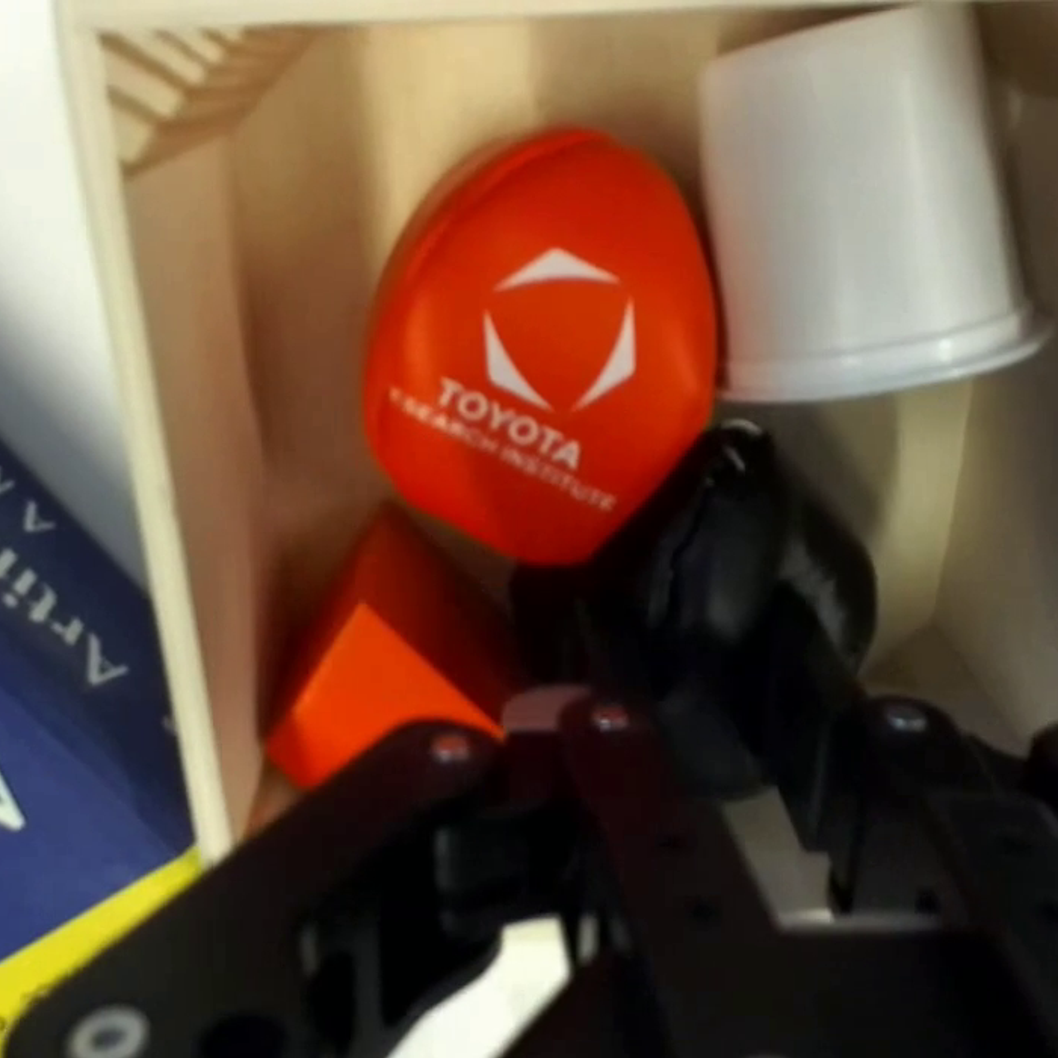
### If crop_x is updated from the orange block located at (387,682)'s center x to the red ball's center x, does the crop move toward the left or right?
right

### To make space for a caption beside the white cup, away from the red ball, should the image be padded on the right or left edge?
right

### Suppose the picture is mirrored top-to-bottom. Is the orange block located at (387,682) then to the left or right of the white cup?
left

